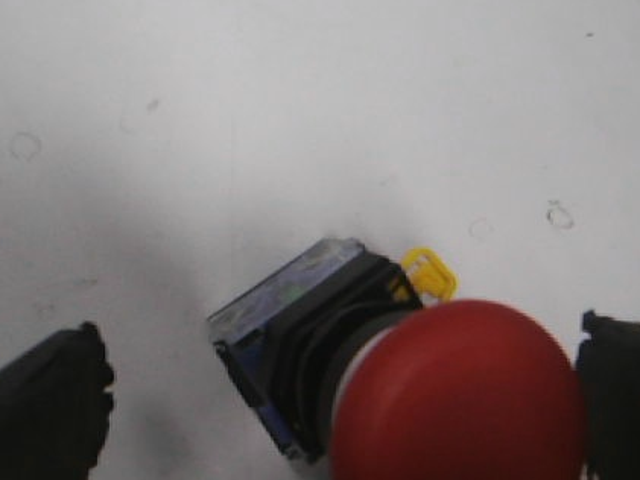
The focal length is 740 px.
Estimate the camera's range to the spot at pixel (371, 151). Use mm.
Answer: 172 millimeters
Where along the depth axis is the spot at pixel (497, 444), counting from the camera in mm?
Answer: 103 millimeters
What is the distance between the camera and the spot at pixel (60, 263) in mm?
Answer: 152 millimeters
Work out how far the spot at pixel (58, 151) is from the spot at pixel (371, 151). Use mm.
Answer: 68 millimeters
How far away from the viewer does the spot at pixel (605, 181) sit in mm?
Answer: 196 millimeters
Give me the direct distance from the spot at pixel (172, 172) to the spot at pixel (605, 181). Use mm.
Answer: 114 millimeters
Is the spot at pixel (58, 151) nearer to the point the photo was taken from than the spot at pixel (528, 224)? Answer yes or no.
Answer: Yes
